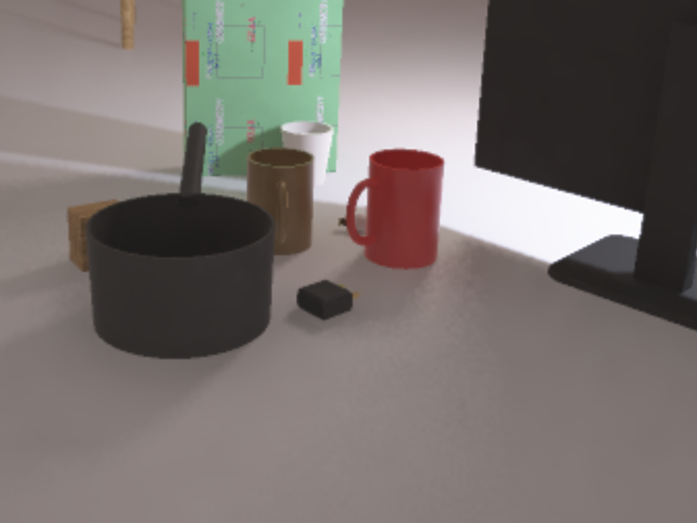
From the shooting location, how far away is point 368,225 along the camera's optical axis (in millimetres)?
1029

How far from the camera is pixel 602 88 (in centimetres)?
99.3

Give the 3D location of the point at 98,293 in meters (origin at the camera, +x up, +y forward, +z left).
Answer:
(-0.028, 0.826, 0.220)

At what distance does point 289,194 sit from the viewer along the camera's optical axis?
1015mm

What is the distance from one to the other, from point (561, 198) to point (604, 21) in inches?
13.48

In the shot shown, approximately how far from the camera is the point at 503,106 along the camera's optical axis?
1086mm

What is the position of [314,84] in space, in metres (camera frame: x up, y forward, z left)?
(0.245, 1.275, 0.047)

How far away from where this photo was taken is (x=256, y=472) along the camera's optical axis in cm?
67.4

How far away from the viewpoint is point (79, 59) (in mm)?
2006

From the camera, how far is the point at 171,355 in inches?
32.12

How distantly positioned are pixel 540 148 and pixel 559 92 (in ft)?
0.231

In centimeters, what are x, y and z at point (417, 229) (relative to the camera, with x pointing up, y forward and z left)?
(3.5, 100.4, -7.5)

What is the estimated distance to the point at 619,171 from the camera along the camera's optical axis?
1.007 m

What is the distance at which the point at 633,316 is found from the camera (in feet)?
3.067
